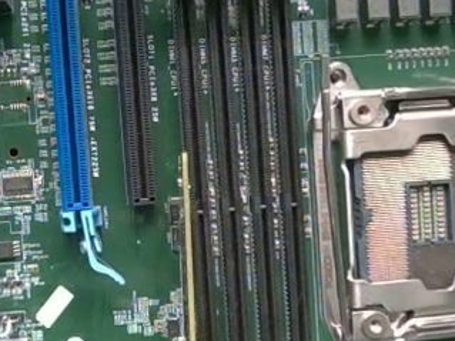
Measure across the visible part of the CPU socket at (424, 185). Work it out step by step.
Actual span ≈ 8.3 cm
Endpoints: (419, 88), (432, 338)
Span in the image = √((432 − 419)² + (338 − 88)²) = 250 px
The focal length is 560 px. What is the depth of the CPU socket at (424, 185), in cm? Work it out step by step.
Depth = focal length × actual span ÷ span in the image = 560 × 8.3 ÷ 250 = 18.6 cm
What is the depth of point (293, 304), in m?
0.184
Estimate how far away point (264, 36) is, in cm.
18.3
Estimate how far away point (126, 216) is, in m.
0.183
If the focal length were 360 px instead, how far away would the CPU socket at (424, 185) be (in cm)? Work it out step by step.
Depth = focal length × actual span ÷ span in the image = 360 × 8.3 ÷ 250 = 12.0 cm
